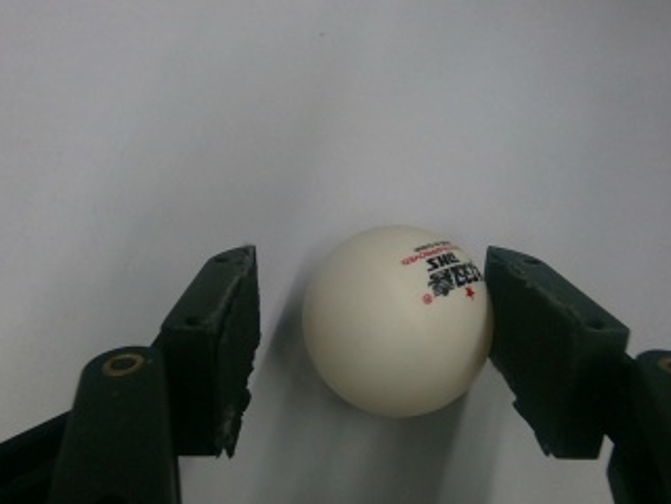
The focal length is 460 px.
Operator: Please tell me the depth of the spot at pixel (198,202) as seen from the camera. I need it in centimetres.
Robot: The camera is 13.5 centimetres from the spot at pixel (198,202).
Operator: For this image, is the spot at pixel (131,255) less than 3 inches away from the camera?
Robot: No
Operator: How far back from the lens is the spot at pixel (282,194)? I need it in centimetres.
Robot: Approximately 13.5 centimetres.
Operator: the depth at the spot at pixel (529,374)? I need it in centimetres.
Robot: It's roughly 7.7 centimetres from the lens.
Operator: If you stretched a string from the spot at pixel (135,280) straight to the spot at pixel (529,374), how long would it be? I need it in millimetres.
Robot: ~103 millimetres
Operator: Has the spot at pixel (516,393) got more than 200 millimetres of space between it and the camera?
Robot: No
